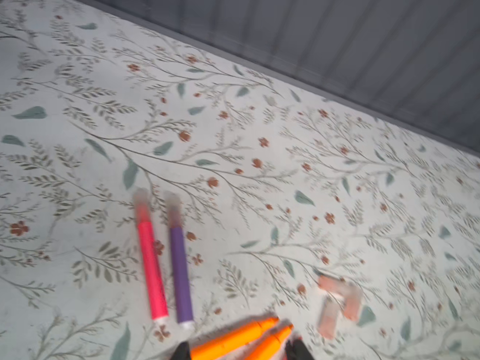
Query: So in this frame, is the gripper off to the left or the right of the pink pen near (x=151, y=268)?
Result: Right
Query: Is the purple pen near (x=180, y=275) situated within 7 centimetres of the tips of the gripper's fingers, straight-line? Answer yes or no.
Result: No
